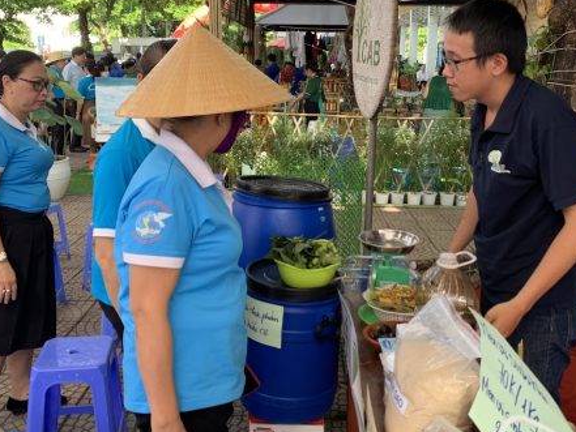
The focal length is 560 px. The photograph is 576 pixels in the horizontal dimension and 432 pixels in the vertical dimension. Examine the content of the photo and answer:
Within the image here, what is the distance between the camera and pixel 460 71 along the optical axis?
1690 millimetres

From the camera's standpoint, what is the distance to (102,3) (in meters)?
25.3

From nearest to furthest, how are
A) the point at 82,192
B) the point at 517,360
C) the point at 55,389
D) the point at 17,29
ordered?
the point at 517,360
the point at 55,389
the point at 82,192
the point at 17,29

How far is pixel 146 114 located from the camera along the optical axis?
1379 mm

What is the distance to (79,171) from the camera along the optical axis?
29.6 feet

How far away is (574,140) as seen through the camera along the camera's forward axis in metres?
1.52

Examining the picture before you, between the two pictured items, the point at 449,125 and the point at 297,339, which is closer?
the point at 297,339

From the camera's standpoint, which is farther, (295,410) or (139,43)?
(139,43)

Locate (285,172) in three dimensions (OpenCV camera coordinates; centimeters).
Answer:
(-3, -47, 606)

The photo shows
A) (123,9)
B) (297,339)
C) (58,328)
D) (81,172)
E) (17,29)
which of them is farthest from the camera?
(123,9)

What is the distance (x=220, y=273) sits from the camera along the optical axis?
1459 millimetres

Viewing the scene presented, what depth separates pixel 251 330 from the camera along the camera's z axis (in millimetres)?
2218

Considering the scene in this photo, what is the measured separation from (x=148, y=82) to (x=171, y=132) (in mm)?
162

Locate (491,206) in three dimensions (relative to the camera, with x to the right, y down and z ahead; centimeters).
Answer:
(64, -3, 176)

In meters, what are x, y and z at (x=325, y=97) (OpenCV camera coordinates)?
(0.87, -2.74, 12.76)

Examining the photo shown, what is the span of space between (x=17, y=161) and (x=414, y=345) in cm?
189

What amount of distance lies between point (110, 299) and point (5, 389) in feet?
4.82

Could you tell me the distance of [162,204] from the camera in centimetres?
133

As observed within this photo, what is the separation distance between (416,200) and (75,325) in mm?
4191

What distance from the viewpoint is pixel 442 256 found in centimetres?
176

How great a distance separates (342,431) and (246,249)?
3.46ft

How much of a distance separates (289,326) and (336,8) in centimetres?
1259
